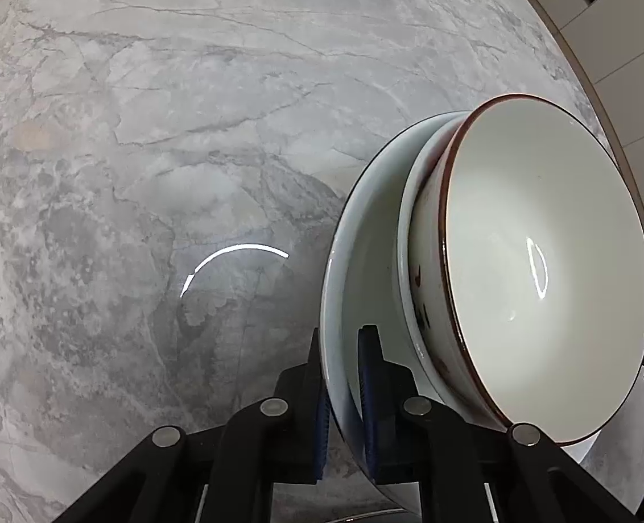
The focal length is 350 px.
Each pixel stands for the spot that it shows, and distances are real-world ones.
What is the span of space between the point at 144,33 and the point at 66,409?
193 mm

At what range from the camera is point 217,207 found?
146 mm

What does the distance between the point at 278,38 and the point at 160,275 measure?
14.0 centimetres

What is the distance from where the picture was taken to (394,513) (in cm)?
12.5

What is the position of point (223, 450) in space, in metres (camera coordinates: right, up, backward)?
(-0.021, -0.039, -0.063)

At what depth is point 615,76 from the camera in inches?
52.83

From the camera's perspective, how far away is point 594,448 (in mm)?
183

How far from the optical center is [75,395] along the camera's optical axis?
0.116 m

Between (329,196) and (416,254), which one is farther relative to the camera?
(329,196)

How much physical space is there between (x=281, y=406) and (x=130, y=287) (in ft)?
0.301

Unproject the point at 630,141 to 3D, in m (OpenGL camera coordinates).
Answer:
(1.848, 0.714, -1.421)

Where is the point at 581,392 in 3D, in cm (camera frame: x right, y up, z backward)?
(9.8, -5.2, -10.1)

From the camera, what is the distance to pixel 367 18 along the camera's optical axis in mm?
188

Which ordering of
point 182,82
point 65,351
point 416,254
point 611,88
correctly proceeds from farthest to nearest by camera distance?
point 611,88 > point 182,82 > point 65,351 > point 416,254

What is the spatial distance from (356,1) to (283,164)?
13.9 centimetres

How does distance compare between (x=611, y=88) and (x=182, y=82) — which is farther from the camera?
(x=611, y=88)

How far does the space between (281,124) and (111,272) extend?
0.103 metres

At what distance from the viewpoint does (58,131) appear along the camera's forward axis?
13.0 centimetres

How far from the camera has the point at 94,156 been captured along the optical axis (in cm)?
13.4

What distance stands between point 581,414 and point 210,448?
121 mm

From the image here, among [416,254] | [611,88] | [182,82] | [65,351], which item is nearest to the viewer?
[416,254]

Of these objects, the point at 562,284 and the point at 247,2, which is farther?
the point at 247,2

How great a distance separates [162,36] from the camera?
5.93 inches
